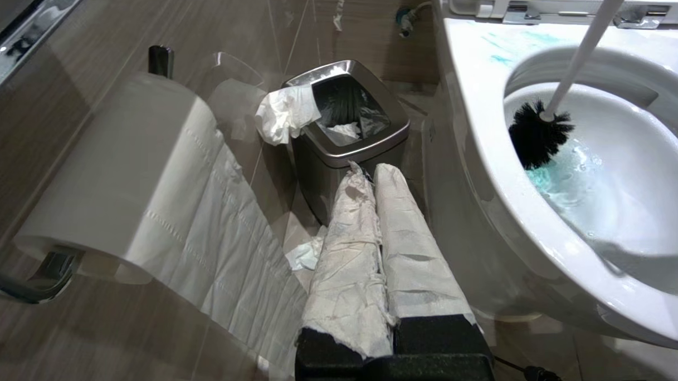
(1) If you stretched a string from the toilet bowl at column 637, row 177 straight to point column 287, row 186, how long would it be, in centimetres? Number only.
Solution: 63.9
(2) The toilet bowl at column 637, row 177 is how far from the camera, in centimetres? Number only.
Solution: 53.6
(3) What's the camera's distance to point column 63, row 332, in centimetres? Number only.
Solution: 24.0
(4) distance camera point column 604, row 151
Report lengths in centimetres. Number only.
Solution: 58.4
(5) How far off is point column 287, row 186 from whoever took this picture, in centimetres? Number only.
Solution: 81.8
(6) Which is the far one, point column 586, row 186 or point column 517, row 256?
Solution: point column 586, row 186
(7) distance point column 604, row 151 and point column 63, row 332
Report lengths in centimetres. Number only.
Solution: 73.6
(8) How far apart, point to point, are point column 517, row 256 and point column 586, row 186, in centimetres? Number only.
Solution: 29.0
